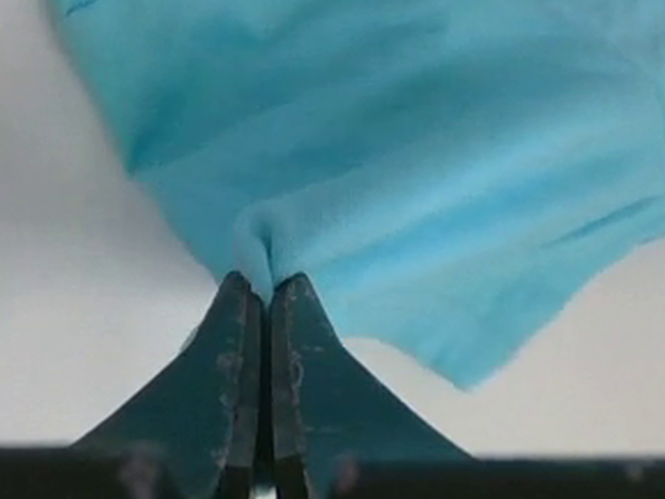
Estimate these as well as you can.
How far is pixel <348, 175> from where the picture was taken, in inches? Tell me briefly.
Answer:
The camera sees pixel <348, 175> at a depth of 8.8 in.
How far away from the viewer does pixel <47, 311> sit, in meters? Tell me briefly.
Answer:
The depth of pixel <47, 311> is 0.208 m.
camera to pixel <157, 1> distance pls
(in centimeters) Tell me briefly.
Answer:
The camera sees pixel <157, 1> at a depth of 20.4 cm.
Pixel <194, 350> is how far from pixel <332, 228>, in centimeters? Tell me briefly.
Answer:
The direct distance between pixel <332, 228> and pixel <194, 350> works out to 11.3 cm.
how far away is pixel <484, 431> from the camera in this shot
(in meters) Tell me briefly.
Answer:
Relative to the camera, pixel <484, 431> sits at a depth of 0.276 m.
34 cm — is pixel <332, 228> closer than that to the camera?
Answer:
yes
